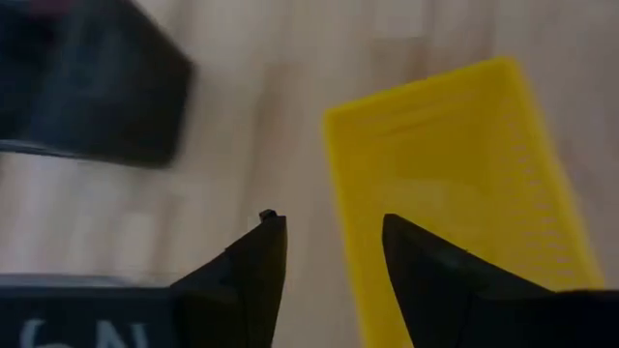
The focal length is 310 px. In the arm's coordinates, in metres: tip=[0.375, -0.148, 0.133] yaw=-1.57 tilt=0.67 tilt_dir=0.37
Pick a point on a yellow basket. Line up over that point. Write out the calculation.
Yellow basket: at (455, 193)
Spot straight below the gripper: (376, 248)
Error right in the image: about 0.061 m
Error up in the image: about 0.040 m
Image right, in the arm's axes = (cos(yaw), sin(yaw)) = (cos(-1.57), sin(-1.57)) = (0.001, -1.000)
Image up, in the arm's axes = (-sin(yaw), cos(yaw)) = (1.000, 0.001)
Move = error right * image right + error up * image up = 0.061 * (0.001, -1.000) + 0.040 * (1.000, 0.001) = (0.040, -0.061) m
Goal = tip + move = (0.375, -0.148) + (0.040, -0.061) = (0.415, -0.209) m
Length of the move = sqrt(0.040^2 + (-0.061)^2) = 0.073 m
Already lined up (within 0.02 m)? 0.073 >= 0.02, so no
